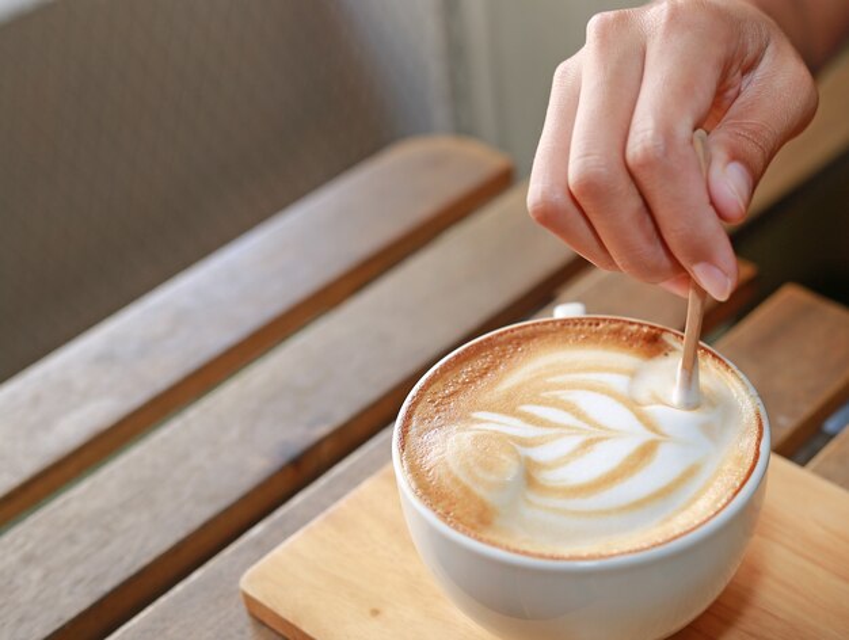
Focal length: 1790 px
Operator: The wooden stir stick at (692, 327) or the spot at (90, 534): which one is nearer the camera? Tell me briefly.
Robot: The wooden stir stick at (692, 327) is the nearer one.
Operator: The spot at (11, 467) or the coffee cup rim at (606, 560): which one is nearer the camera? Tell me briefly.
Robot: The coffee cup rim at (606, 560) is the nearer one.
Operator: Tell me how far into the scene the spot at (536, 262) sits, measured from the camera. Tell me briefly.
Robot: The depth is 0.764 metres.
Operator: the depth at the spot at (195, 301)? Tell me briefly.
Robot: The depth is 0.769 metres.
